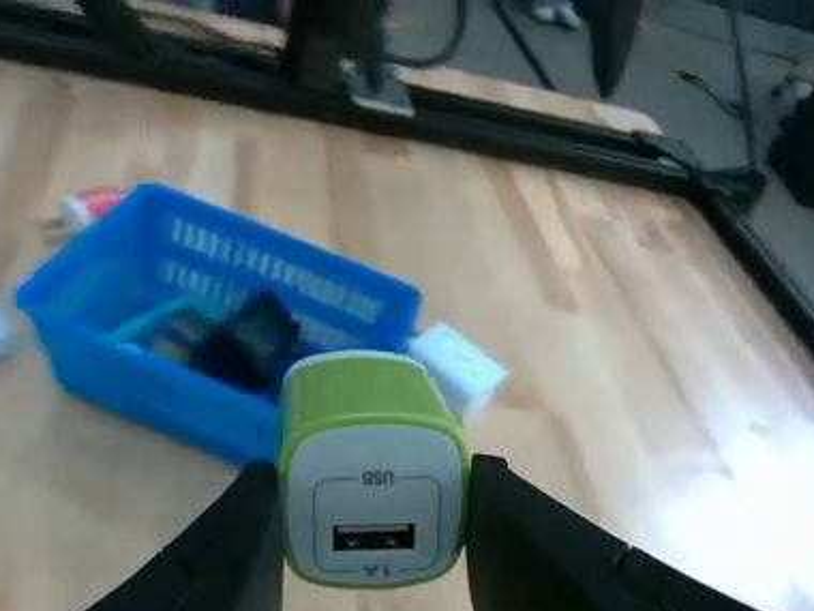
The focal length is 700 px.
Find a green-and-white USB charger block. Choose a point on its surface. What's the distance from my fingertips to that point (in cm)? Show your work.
Where the fingertips would meet: pixel (390, 498), depth ≈ 10.9 cm
Green-and-white USB charger block: pixel (375, 457), depth ≈ 10.1 cm
Forward = object depth − fingertip depth = 10.1 − 10.9 = -0.8 cm
Right of the fingertips ≈ -0.3 cm
Down from the fingertips ≈ -0.7 cm
Straight-line distance = √(forward² + right² + down²) = √((-0.8)² + (-0.3)² + (-0.7)²) = 1.1 cm
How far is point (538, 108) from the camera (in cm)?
67.8
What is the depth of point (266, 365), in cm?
31.9
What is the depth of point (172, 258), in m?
0.369
